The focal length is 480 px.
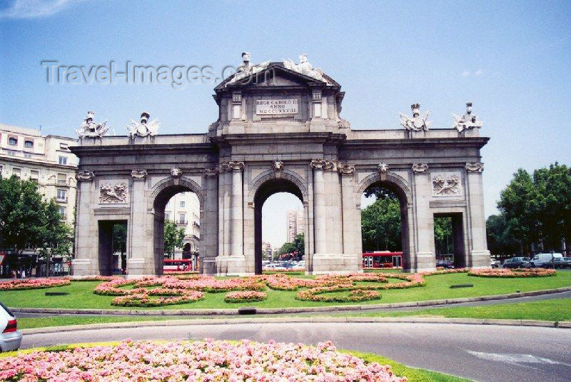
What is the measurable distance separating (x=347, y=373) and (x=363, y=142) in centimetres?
3440

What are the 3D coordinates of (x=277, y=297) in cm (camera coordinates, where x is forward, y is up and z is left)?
(2723, -607, 47)

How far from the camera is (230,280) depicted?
33125 millimetres

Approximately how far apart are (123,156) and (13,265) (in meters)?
40.4

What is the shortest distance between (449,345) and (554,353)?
8.52 ft

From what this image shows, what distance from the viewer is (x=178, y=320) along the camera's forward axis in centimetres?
2025

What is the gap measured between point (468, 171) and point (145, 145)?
94.7ft

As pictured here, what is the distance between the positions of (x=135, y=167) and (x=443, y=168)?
27.7m

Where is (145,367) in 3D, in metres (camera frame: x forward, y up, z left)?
(9.74, -3.60, 2.85)

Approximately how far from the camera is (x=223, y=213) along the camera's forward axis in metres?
39.9

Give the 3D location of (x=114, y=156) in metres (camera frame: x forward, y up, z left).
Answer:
(43.34, 3.11, 15.53)

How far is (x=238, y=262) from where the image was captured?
38156mm

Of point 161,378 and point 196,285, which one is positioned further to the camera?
point 196,285

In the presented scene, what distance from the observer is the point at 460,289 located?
28.4 metres

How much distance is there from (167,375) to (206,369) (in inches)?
30.7

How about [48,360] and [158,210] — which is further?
[158,210]

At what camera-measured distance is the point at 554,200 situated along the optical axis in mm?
61562

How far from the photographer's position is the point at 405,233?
43.0 meters

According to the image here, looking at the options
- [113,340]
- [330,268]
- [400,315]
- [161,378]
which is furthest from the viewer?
[330,268]

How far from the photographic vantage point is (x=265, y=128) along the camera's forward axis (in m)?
40.2

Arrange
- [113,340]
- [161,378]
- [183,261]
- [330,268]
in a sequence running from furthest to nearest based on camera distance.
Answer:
[183,261] → [330,268] → [113,340] → [161,378]

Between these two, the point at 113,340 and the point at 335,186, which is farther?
the point at 335,186

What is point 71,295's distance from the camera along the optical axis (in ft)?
95.7
